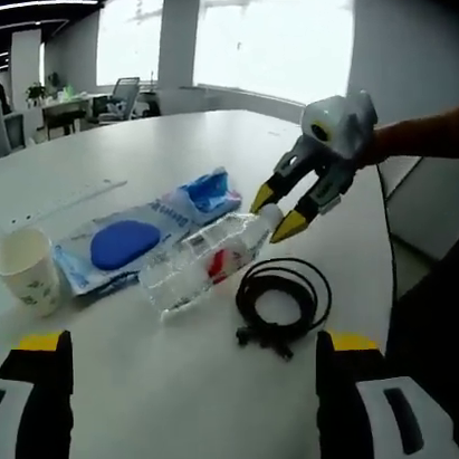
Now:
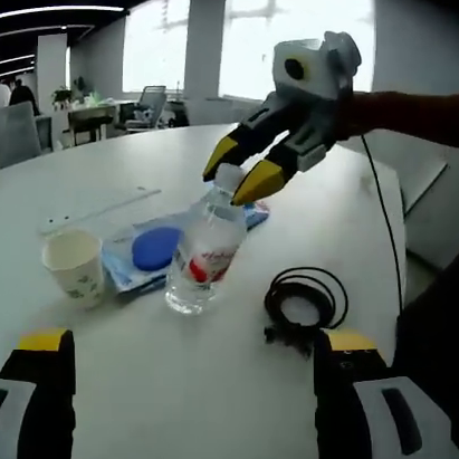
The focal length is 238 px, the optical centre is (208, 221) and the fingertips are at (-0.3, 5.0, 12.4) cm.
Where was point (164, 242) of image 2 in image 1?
[125, 238]
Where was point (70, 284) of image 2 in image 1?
[22, 290]
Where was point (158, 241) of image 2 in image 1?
[118, 237]
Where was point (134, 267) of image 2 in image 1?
[92, 266]
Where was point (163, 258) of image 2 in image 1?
[123, 255]
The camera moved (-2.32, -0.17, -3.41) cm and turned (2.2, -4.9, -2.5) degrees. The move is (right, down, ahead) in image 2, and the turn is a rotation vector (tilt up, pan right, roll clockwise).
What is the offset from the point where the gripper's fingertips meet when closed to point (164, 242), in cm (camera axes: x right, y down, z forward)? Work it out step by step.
Match in image 1: (125, 238)
Lens distortion: too large to triangulate
Depth ~ 36.5 cm
Right of the camera ~ -6.9 cm
Down from the camera ~ 3.3 cm
Offset = (right, down, depth) - fingertips = (-6.9, 3.3, 36.5) - (-0.3, 5.0, 12.4) = (-6.6, -1.7, 24.1) cm
Would the fingertips close on that exact spot? no
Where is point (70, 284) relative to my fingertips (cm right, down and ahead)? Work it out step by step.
Match in image 1: (22, 290)
Lens distortion: too large to triangulate
Depth ~ 23.5 cm
Right of the camera ~ -16.0 cm
Down from the camera ~ 7.3 cm
Offset = (right, down, depth) - fingertips = (-16.0, 7.3, 23.5) - (-0.3, 5.0, 12.4) = (-15.7, 2.3, 11.1) cm
Would the fingertips close on that exact spot? no
